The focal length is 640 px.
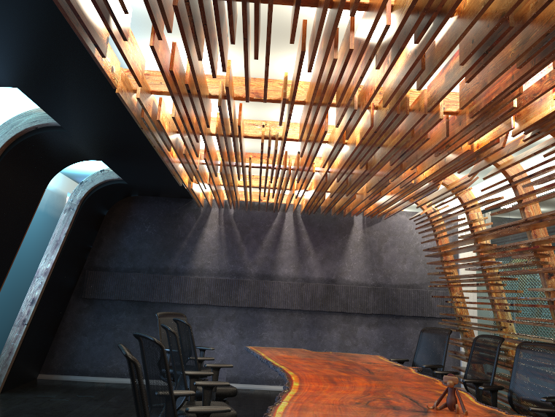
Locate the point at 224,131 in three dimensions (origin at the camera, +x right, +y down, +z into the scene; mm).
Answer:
(-478, -700, 5786)

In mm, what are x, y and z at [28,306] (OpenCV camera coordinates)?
(-3552, 1365, 9584)

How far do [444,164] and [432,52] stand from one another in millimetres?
2942

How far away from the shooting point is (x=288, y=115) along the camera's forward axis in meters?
5.13

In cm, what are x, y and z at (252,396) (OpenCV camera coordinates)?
(-37, 283, 1036)

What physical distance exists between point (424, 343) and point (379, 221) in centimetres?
334

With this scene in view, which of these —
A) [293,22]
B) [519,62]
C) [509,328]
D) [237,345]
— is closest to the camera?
[293,22]

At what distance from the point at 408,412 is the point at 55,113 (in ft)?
13.0

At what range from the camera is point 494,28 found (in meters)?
3.20

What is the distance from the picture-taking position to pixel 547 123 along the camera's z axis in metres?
4.97

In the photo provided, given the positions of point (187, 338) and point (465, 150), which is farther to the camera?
point (187, 338)

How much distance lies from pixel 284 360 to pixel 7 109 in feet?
14.9

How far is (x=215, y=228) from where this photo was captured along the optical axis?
11.5m

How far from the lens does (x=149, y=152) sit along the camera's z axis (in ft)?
24.5

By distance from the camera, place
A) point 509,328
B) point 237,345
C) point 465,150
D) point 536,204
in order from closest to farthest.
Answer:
point 465,150, point 536,204, point 509,328, point 237,345

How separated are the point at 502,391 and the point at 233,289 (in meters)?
4.54

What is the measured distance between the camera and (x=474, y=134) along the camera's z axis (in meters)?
5.34

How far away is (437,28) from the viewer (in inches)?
128

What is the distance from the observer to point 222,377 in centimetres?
1117

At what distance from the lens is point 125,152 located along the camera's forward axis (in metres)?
7.57

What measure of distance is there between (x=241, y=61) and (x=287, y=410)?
9.84 feet

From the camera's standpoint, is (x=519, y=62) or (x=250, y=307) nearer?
(x=519, y=62)
